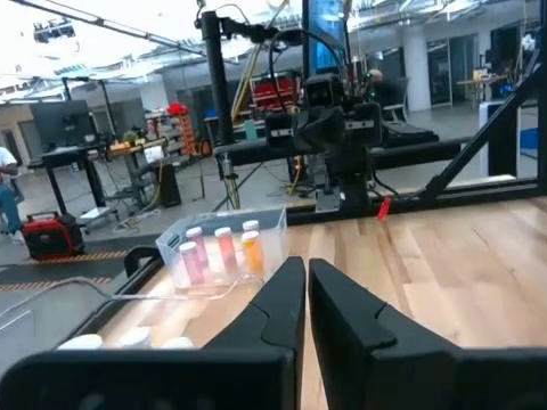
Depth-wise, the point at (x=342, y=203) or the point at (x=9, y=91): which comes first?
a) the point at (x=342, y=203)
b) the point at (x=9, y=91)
a

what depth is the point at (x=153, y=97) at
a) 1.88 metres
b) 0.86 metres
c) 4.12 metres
c

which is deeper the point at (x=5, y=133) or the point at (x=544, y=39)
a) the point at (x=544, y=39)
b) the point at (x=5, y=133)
b

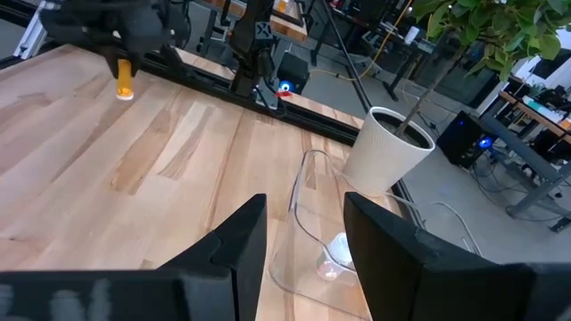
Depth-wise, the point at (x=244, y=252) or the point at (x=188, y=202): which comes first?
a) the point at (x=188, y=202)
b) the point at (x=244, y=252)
b

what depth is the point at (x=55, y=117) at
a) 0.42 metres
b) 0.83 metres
a

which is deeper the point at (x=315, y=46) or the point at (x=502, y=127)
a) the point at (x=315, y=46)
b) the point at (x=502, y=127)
a

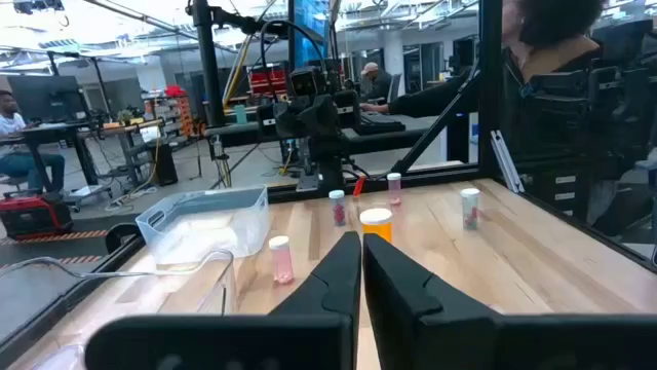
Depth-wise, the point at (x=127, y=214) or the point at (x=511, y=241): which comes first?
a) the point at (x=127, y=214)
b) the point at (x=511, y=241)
b

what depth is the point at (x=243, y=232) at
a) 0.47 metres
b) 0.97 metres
a

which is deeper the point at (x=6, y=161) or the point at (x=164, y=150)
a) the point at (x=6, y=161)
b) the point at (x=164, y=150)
b

